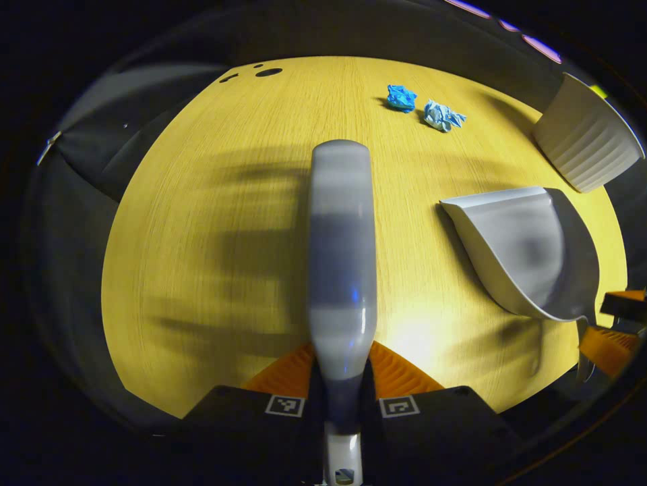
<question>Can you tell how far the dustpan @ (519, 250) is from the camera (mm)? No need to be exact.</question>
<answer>151 millimetres.</answer>
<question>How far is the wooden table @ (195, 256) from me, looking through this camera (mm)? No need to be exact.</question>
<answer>164 millimetres.</answer>
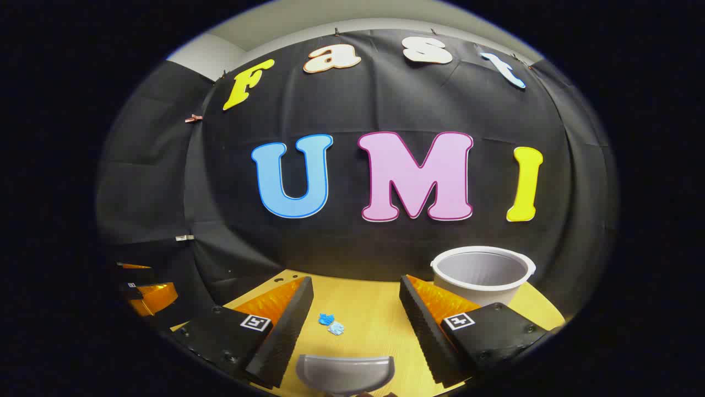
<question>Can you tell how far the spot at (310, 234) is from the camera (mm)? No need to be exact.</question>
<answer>621 millimetres.</answer>
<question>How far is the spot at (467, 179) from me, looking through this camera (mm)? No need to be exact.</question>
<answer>454 millimetres.</answer>
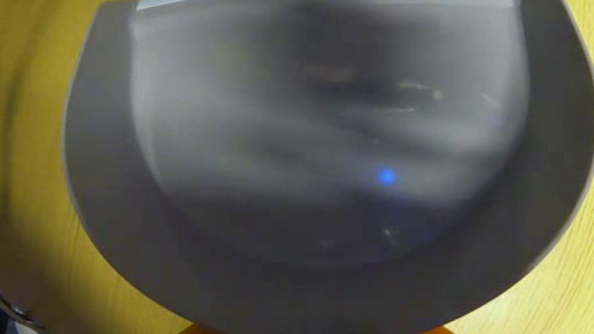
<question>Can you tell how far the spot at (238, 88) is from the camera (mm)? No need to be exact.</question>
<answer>161 millimetres.</answer>
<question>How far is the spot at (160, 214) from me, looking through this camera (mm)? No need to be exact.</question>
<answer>151 millimetres.</answer>
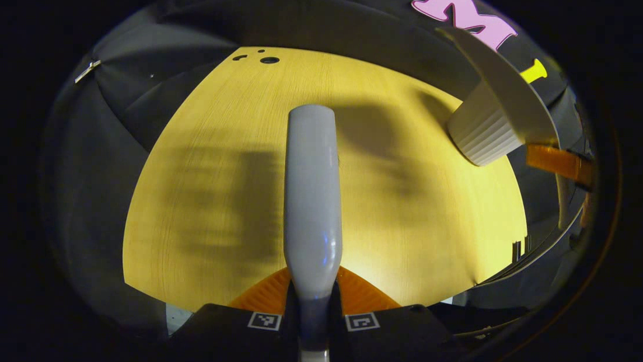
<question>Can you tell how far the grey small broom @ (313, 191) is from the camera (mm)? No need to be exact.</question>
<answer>109 millimetres.</answer>
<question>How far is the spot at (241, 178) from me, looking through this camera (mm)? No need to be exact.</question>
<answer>244 millimetres.</answer>
